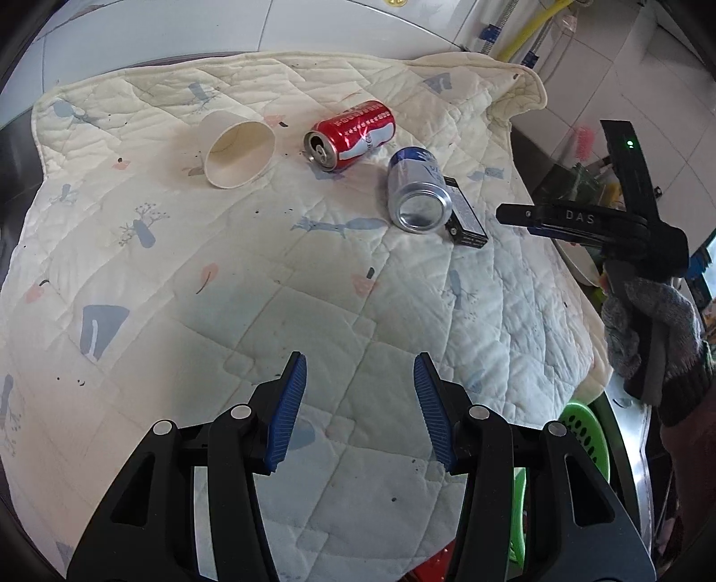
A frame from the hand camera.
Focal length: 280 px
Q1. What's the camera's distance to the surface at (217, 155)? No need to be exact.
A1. 259 millimeters

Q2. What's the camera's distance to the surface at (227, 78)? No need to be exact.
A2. 232 millimeters

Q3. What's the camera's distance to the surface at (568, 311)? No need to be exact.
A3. 327 millimeters

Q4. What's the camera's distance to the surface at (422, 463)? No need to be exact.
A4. 158 millimeters

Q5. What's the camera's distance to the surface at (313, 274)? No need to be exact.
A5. 215 millimeters

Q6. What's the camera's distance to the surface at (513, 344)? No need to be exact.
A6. 248 millimeters

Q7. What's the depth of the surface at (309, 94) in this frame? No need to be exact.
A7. 309 millimeters

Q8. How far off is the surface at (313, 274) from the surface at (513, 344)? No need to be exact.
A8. 208 millimeters

